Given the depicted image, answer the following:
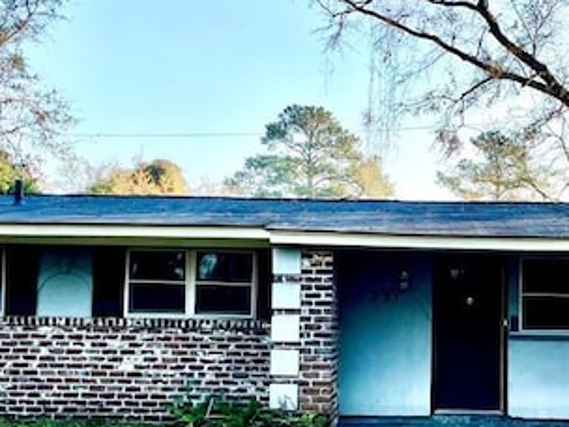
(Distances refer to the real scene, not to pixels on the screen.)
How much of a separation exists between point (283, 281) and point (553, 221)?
11.4 feet

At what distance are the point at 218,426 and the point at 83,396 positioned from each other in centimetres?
182

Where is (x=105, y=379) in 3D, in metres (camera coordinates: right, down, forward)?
(-2.10, 1.99, 8.99)

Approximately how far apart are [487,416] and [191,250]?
14.1ft

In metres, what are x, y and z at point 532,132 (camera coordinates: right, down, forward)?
(6.80, -2.26, 19.60)

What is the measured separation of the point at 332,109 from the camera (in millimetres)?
27560

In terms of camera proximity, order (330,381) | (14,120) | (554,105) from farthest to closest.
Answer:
(14,120)
(554,105)
(330,381)

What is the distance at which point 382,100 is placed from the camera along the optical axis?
2034 cm

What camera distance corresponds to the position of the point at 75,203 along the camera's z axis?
36.4 ft

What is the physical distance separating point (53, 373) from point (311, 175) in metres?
19.1

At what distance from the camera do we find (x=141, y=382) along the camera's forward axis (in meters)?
8.91

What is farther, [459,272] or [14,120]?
[14,120]

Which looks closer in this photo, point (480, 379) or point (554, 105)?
point (480, 379)

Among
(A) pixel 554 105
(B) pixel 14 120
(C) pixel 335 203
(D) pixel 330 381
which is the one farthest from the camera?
(B) pixel 14 120

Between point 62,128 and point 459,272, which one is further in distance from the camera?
point 62,128

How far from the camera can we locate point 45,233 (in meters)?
8.70

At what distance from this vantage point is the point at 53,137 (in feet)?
86.3

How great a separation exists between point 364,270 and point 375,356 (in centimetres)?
114

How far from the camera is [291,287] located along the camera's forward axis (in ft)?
27.3

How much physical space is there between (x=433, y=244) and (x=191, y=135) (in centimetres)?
2136

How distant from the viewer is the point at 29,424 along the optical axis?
29.0ft

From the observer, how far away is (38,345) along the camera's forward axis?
30.1ft

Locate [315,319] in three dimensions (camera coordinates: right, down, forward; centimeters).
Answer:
(35, 120, 825)
